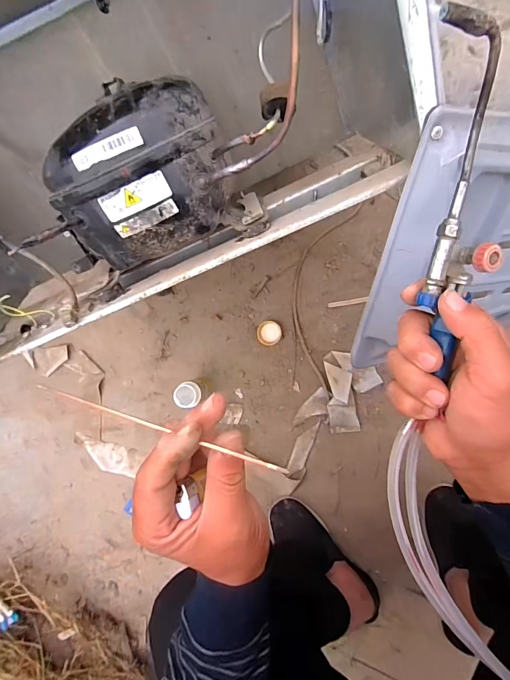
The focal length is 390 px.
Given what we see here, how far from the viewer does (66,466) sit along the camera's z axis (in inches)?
34.55

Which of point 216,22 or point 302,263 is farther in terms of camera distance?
point 302,263

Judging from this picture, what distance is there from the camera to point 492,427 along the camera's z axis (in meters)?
0.234

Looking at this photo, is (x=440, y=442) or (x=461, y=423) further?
(x=440, y=442)

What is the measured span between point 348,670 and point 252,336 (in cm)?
70.2

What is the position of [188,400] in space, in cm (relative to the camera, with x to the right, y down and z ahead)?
(-12.1, 11.1, 72.1)

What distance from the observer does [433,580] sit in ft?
1.007

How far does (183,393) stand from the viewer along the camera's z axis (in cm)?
72.7

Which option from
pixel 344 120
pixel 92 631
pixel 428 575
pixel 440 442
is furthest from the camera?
pixel 92 631

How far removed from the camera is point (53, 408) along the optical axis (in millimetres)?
871

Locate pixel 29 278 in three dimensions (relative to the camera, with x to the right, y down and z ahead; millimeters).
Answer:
(-315, -86, 553)

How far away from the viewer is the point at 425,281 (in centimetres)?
26.8

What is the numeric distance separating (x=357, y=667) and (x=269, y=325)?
0.712 m

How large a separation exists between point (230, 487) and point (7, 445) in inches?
33.54

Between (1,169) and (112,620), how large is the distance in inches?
35.80

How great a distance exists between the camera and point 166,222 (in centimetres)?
35.0

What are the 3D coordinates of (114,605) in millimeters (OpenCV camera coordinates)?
(-308, 587, 877)

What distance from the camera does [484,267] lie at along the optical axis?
0.235 metres

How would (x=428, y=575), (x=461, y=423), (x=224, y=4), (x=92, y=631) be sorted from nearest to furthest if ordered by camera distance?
(x=461, y=423) < (x=428, y=575) < (x=224, y=4) < (x=92, y=631)

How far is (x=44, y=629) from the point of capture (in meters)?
0.893

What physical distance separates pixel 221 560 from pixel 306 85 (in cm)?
47.9

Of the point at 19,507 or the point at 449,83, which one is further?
the point at 19,507

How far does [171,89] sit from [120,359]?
24.70 inches
